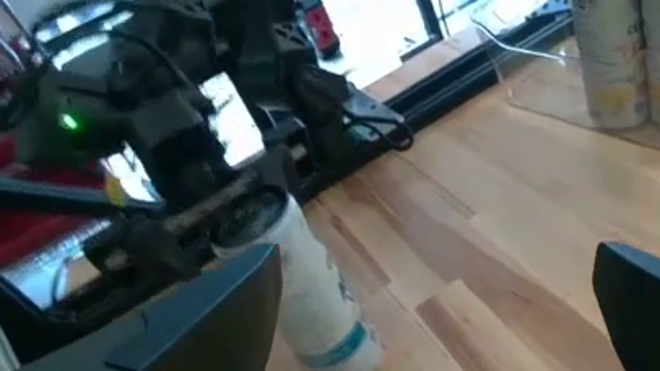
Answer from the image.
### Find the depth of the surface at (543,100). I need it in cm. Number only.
53.5

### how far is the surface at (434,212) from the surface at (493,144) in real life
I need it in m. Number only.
0.108

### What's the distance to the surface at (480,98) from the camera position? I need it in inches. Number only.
24.5

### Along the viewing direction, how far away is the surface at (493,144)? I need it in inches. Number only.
21.2

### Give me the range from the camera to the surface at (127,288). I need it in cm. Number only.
59.5

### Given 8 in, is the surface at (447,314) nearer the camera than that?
No.

